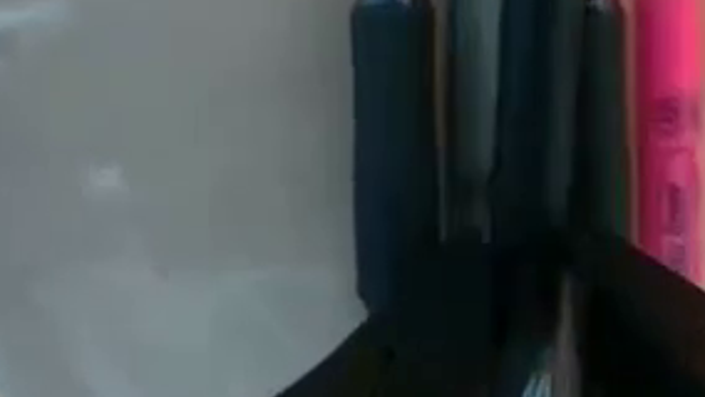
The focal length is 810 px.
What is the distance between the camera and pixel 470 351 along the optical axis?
2.89 inches

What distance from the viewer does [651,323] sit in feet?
0.24

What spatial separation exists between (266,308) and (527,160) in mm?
43

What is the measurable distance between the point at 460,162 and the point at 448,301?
2.4cm

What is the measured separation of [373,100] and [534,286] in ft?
0.10

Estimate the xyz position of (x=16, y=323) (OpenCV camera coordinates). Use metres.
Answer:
(-0.041, 0.015, 0.107)

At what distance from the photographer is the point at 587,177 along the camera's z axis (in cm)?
9.5

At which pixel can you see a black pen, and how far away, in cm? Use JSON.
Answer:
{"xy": [537, 6], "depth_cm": 8.8}

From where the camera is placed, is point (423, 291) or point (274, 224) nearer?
point (423, 291)

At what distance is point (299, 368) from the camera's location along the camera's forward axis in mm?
118

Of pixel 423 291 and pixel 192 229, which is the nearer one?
pixel 423 291

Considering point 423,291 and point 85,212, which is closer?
point 423,291

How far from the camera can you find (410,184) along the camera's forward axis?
0.10 m

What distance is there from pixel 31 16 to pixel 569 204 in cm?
6.7

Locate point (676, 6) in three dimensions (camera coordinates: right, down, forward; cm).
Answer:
(4.2, -2.5, 9.8)

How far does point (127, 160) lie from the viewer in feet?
0.34

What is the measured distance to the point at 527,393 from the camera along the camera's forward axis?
0.10 meters

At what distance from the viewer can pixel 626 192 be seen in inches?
3.91

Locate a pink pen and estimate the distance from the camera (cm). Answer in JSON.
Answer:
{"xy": [664, 117], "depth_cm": 10.0}
